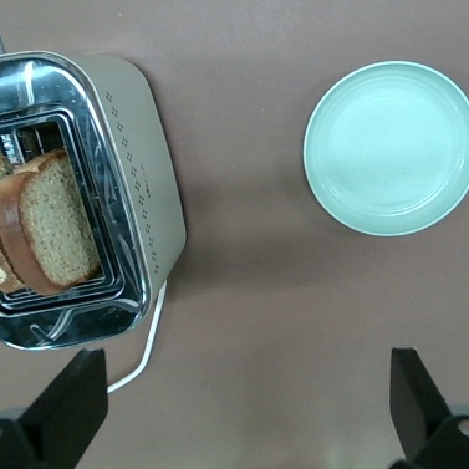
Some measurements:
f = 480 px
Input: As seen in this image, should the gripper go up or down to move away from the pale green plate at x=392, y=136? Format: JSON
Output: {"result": "down"}
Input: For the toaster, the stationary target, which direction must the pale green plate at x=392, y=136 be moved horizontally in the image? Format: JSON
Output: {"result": "left"}
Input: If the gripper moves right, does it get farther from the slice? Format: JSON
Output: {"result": true}
